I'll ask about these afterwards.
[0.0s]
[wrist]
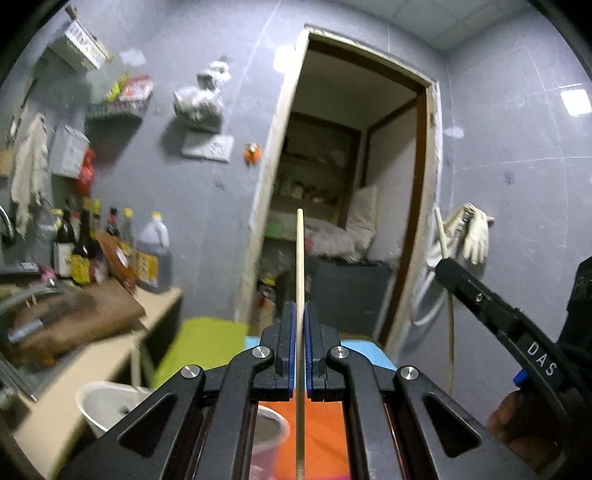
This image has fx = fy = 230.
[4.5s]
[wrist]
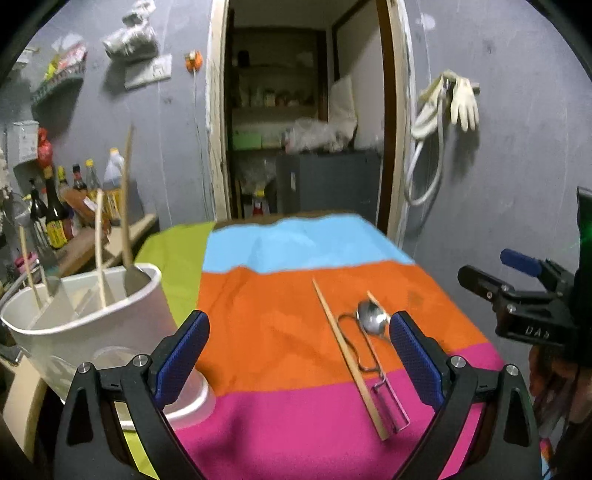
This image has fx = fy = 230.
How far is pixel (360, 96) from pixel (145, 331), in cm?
Roughly 163.2 centimeters.
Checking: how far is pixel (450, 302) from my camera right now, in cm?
Roughly 26.8 centimeters.
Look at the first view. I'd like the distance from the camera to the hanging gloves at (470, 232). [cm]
Roughly 66.9 centimeters.
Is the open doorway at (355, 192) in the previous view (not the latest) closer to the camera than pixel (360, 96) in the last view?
No.
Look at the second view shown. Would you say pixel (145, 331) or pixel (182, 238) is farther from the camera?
Pixel (182, 238).
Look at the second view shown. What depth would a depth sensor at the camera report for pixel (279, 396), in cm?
Roughly 16.8 centimeters.
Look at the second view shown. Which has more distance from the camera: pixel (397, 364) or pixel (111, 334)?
Pixel (397, 364).
